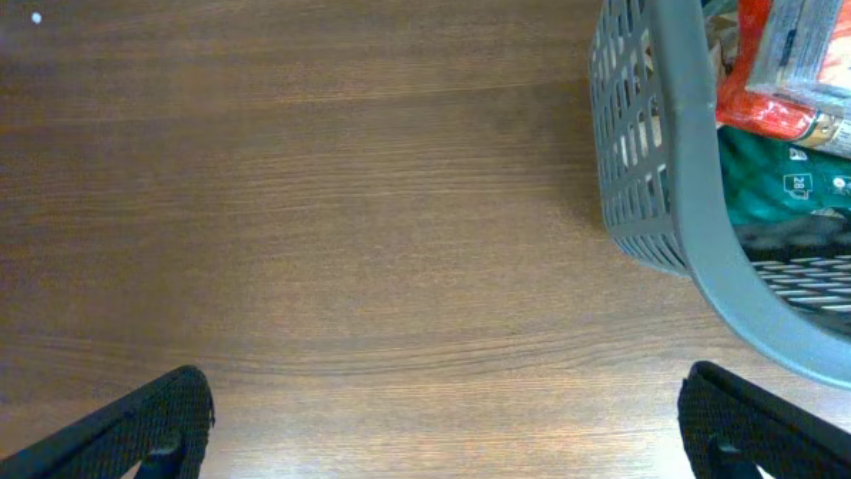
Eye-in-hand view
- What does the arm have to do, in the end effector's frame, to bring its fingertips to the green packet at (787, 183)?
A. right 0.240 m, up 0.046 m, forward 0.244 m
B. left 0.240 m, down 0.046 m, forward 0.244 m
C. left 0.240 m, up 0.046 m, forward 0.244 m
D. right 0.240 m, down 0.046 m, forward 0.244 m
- D
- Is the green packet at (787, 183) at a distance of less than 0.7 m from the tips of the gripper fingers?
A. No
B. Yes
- B
